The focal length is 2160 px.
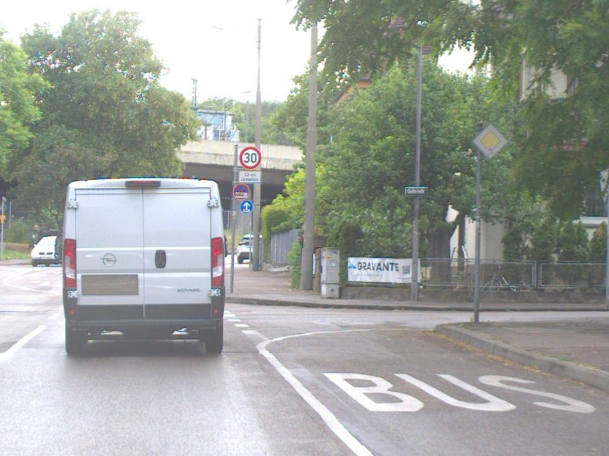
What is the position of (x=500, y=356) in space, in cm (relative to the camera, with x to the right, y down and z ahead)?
(255, 166, 2817)

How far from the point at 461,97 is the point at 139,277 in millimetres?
25012

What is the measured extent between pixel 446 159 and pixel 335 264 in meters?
8.06

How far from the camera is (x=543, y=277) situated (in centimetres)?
5249

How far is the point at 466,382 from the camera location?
74.6ft

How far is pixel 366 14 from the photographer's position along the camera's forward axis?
34195mm

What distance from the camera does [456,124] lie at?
166ft

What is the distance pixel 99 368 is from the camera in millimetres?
24142

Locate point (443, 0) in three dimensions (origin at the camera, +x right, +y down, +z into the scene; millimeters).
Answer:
(2105, -3440, 33021)

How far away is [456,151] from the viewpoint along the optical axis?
49.3 m

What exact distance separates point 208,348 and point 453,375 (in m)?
5.47

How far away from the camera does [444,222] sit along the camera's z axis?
198ft

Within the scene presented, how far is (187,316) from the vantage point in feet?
85.9

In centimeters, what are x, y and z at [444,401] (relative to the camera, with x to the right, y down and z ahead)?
(129, 159, 1993)

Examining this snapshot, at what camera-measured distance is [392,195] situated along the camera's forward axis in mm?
50152

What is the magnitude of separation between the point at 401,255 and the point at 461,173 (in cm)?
831
